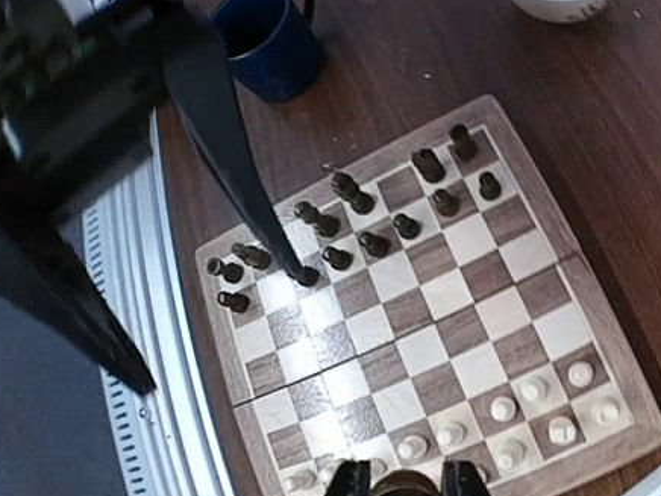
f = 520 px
Next: point <328, 67> or point <234, 119>, which is closer to the camera?
point <234, 119>
700 millimeters — is point <225, 213> closer than that to the camera?
yes
what depth is point <187, 392> at
(in mm)
roughly 448 millimeters
Say the depth of point <373, 291>. (in mm)
roughly 373 millimeters
What's the straight distance from point <494, 477> over to point <234, 119> (mm)?
roughly 282 millimeters
Compute the depth of point <494, 477> in camera coordinates. (in mm)
roughly 306 millimeters
How far off is point <225, 213> from point <187, 392> (mm)?
roughly 170 millimeters
